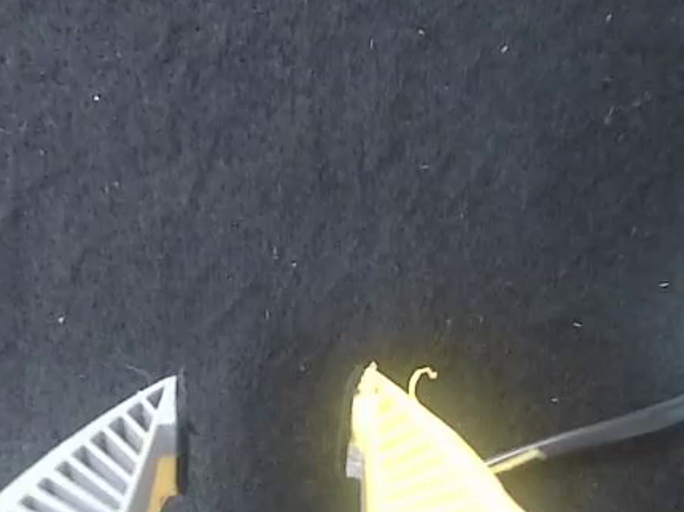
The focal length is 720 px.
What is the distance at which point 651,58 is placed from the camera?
0.17m

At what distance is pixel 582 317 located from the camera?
15.7cm

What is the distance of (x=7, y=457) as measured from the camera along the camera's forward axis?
0.14m

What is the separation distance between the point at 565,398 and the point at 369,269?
47 mm

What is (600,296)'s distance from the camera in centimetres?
15.8

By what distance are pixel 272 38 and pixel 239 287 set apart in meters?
0.06

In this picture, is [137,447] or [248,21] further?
[248,21]

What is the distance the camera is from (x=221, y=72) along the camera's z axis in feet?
0.54

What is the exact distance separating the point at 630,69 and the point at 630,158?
20 millimetres

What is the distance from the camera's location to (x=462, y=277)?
15.7 centimetres

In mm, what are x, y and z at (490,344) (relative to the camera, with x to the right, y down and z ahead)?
(31, 18, 155)

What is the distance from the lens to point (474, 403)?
15.2cm

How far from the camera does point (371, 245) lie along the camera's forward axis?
158 millimetres

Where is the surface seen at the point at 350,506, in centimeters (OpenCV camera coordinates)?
(0.2, 5.1, 14.6)

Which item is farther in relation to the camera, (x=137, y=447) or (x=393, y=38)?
(x=393, y=38)

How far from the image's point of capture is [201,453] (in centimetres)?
14.7

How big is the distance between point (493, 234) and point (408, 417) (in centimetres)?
6.1

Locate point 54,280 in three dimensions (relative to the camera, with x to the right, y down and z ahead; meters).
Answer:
(-0.063, 0.005, 0.153)

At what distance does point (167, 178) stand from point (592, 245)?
0.302 ft

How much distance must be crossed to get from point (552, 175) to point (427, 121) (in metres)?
0.03
